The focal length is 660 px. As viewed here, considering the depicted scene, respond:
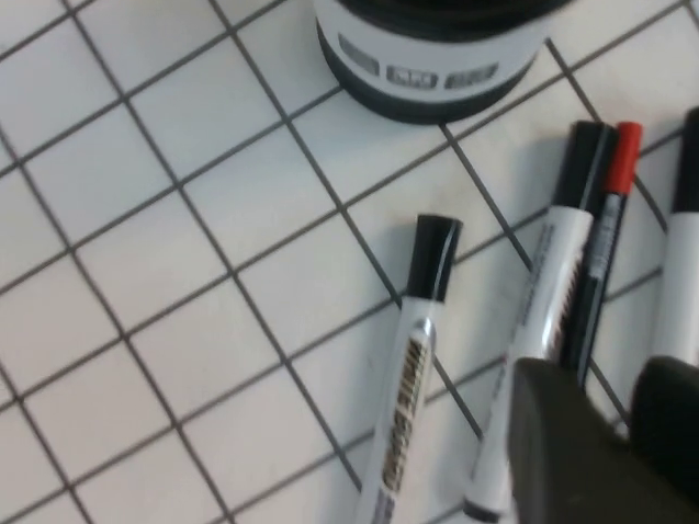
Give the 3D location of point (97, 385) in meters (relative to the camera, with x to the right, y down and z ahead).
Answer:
(-0.098, 0.048, 0.257)

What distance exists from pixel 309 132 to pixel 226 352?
0.298 ft

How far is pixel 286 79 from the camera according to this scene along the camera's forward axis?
0.258m

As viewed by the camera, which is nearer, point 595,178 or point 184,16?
point 595,178

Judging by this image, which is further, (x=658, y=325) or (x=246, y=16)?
(x=246, y=16)

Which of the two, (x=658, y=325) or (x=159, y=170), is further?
(x=159, y=170)

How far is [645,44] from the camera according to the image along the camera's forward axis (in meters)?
0.248

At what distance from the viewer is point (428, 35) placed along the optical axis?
0.169 meters

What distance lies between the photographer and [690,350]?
0.755 ft

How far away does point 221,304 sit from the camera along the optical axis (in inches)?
10.06

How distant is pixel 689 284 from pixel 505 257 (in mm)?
62

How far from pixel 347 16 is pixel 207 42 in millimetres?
99

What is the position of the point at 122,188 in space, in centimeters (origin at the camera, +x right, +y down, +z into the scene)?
(-8.9, -2.9, 26.0)

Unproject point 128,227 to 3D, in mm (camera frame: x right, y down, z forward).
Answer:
(-86, -13, 259)

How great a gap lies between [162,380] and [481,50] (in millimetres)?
166

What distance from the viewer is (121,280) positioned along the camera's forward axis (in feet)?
0.849

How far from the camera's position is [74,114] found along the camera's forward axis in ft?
0.862

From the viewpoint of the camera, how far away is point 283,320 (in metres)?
0.254

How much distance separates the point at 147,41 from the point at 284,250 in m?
0.098

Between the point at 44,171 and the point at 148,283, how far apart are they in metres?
0.061

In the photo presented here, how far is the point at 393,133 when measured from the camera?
0.254m
